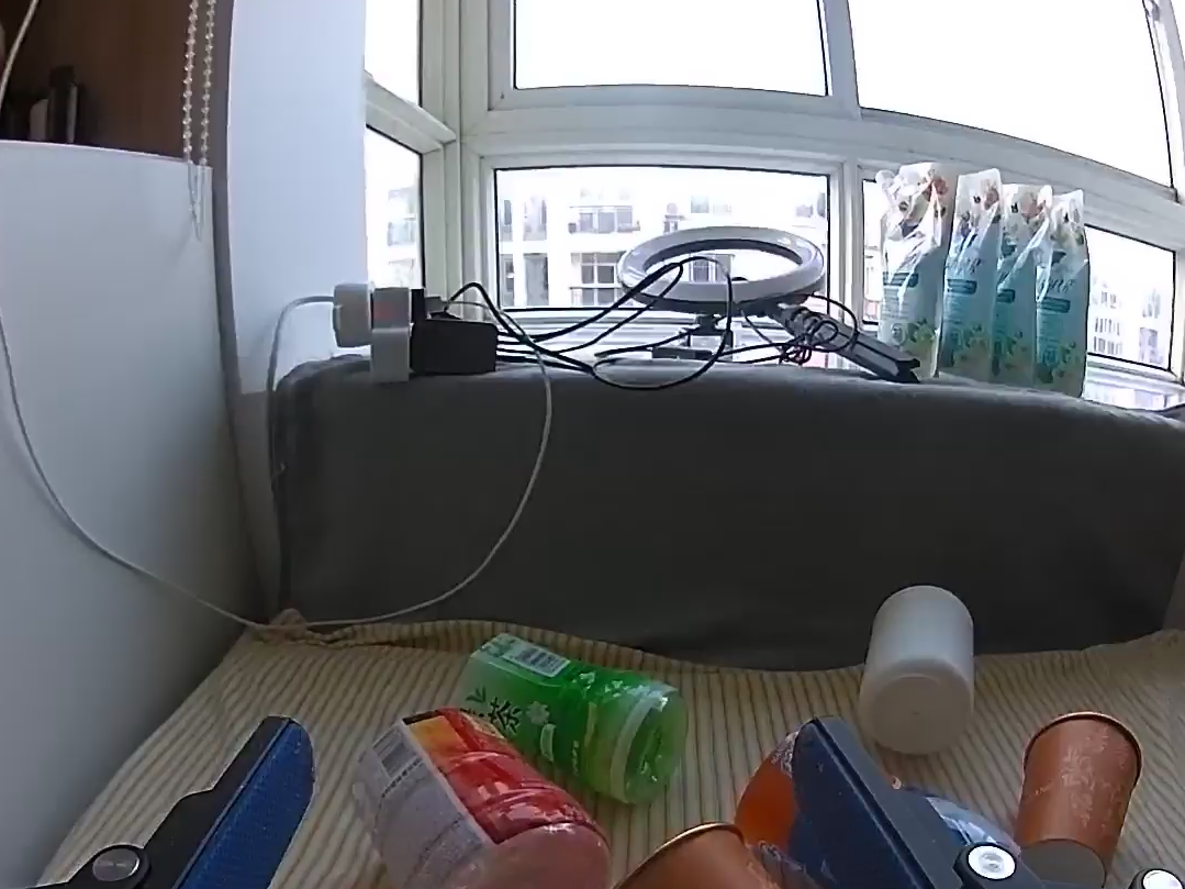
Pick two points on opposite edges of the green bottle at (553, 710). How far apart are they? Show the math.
Real size ≈ 12.7 cm
Opposite edges: (461, 677), (679, 756)
Size in the image = sqrt((679 - 461)^2 + (756 - 677)^2) = 232 px
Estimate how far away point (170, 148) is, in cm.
41.6
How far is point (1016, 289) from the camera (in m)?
0.545
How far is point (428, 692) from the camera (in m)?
0.431
